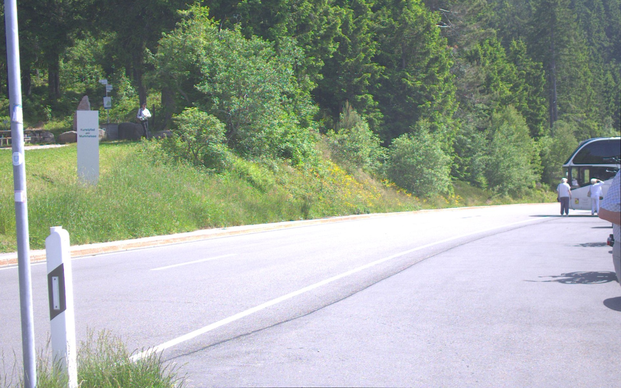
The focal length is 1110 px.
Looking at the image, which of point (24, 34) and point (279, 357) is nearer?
point (279, 357)

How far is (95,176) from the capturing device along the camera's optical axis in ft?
118

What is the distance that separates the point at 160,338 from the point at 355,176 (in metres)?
48.6

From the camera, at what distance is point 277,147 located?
52593 millimetres

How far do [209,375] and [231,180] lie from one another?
35.0 metres

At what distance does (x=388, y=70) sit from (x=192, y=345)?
2575 inches

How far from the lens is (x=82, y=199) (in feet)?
97.3

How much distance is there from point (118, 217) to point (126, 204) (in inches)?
67.8

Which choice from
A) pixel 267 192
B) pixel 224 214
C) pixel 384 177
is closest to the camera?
pixel 224 214

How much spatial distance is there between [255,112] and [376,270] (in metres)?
30.4

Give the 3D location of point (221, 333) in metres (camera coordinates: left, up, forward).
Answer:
(0.82, -1.35, 10.52)

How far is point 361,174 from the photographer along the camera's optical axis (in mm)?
60819

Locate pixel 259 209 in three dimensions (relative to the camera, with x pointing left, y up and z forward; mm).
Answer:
(1829, -719, 41627)

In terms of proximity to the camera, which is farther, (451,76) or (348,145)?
(451,76)

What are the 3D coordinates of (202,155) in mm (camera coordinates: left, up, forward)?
(4225, 1370, 44436)

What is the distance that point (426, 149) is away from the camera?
225 feet

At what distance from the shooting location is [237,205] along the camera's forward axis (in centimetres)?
4009

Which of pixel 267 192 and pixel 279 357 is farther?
pixel 267 192

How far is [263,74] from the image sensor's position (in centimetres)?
4883

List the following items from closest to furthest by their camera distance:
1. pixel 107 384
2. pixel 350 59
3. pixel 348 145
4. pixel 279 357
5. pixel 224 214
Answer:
1. pixel 107 384
2. pixel 279 357
3. pixel 224 214
4. pixel 348 145
5. pixel 350 59

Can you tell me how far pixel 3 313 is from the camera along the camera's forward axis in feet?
40.7

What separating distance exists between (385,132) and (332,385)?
67.3m

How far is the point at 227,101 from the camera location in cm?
4640
